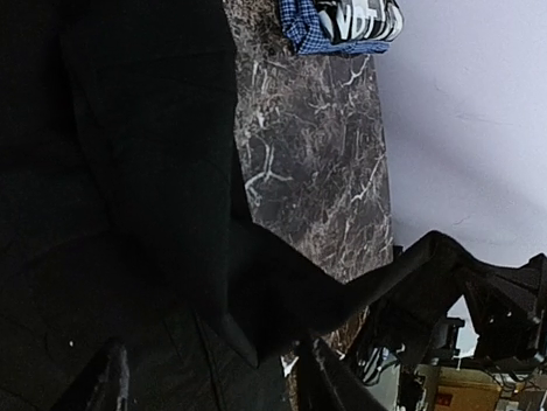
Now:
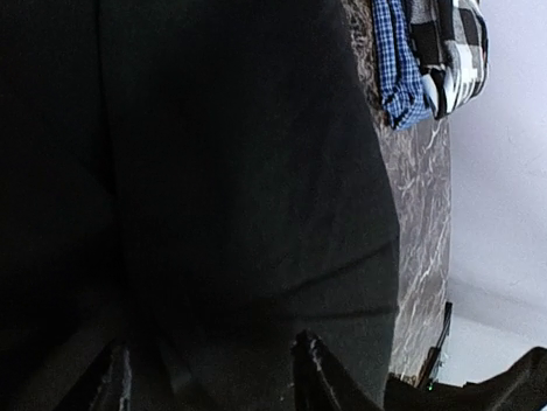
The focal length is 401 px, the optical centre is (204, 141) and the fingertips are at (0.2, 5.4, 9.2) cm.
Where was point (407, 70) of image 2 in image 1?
[303, 6]
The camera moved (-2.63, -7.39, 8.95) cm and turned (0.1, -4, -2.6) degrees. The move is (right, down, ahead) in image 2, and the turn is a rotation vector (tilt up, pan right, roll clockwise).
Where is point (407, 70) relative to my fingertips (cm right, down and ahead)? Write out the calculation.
In image 1: (303, 6)
Lens distortion: too large to triangulate
Depth by eye: about 27.9 cm
Right of the camera: about 15.7 cm
Down from the camera: about -5.5 cm
Offset = (right, down, depth) - fingertips = (15.7, -5.5, 27.9) - (0.2, 5.4, 9.2) = (15.5, -10.9, 18.7) cm
Between the fingers? no
